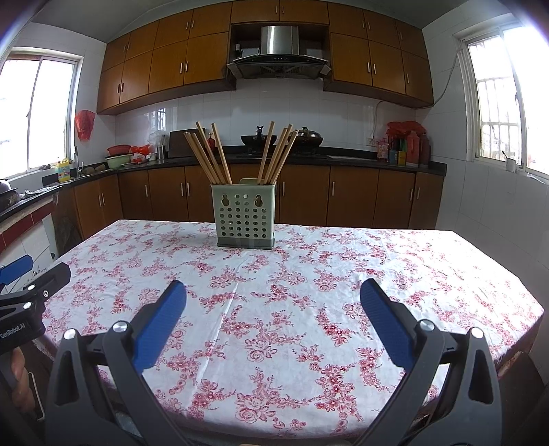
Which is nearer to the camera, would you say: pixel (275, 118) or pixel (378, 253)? pixel (378, 253)
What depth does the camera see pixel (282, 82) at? 70.6in
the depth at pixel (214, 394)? 6.1in
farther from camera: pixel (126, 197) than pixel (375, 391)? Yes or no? yes
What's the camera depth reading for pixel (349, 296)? 12.2in
